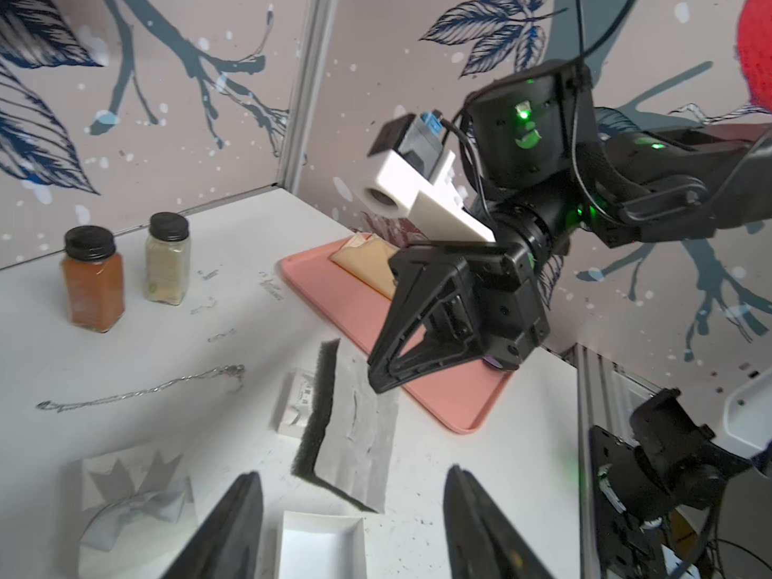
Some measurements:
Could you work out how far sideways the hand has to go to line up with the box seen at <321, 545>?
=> left: 2.8 centimetres
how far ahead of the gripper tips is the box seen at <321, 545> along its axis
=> 12.1 centimetres
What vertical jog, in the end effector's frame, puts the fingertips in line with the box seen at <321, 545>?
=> down: 24.7 centimetres
